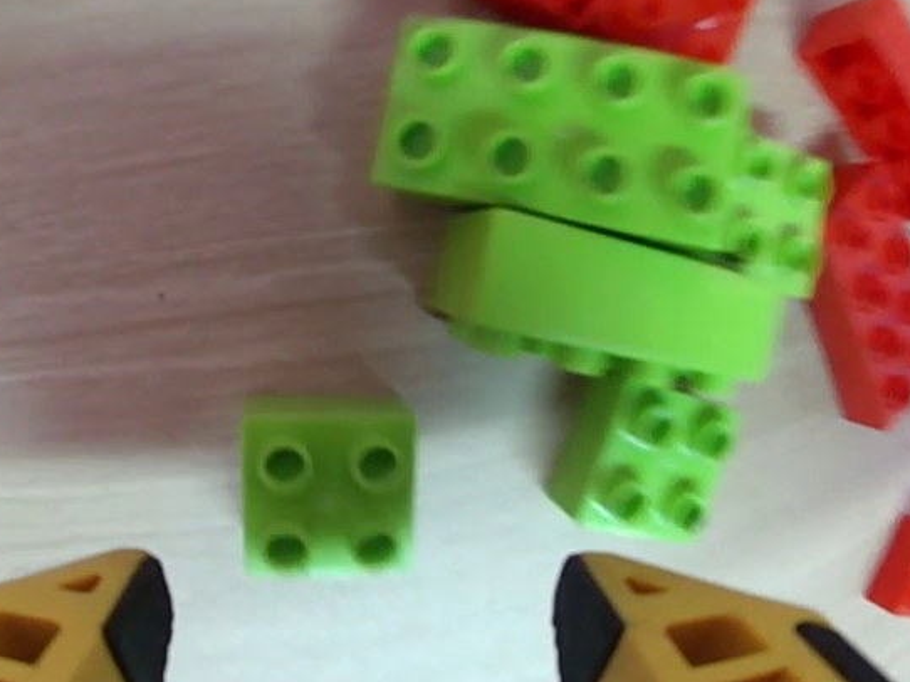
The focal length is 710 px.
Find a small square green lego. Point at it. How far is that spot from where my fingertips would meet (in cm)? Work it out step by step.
Where the fingertips would meet: pixel (372, 586), depth ≈ 9.0 cm
Small square green lego: pixel (331, 506), depth ≈ 12.0 cm
Forward = object depth − fingertip depth = 12.0 − 9.0 = 3.0 cm
Right of the fingertips ≈ -0.7 cm
Down from the fingertips ≈ -0.1 cm
Straight-line distance = √(forward² + right² + down²) = √(3.0² + (-0.7)² + (-0.1)²) = 3.1 cm
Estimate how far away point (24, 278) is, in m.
0.132
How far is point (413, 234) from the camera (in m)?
0.142
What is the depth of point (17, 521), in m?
0.132
